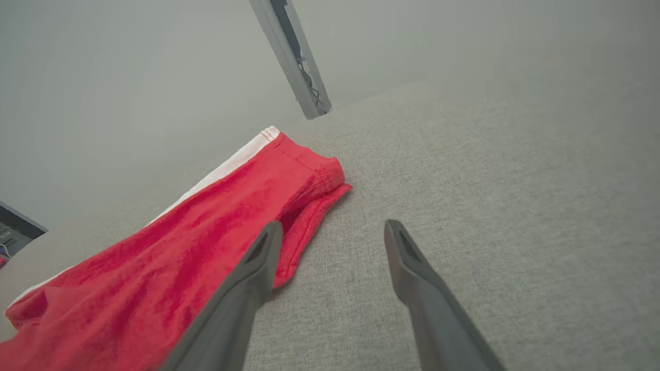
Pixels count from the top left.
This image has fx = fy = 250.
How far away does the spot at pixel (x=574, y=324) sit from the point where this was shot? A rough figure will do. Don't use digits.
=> ten centimetres
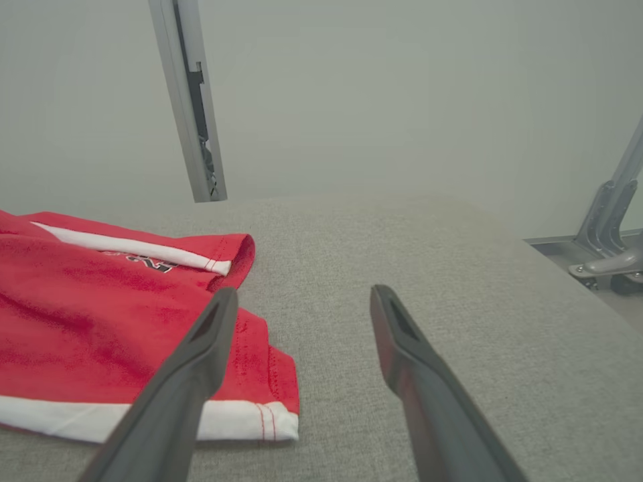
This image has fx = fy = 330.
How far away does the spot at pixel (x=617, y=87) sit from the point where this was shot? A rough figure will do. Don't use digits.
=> seventy-five centimetres
